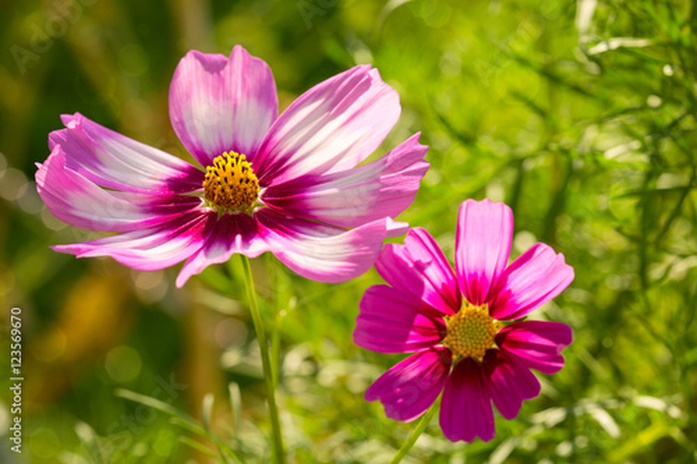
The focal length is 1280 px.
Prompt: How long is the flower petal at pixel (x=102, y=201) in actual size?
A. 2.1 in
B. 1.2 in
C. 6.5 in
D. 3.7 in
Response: B.

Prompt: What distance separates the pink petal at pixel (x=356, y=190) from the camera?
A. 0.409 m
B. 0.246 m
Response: B.

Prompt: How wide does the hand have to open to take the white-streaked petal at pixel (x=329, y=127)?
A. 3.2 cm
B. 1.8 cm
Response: B.

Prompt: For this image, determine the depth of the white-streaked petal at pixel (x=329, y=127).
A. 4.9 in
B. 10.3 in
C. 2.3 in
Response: B.

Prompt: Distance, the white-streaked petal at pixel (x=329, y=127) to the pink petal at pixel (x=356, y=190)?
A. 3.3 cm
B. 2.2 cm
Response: B.

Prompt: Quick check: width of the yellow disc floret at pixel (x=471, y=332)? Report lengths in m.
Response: 0.011 m

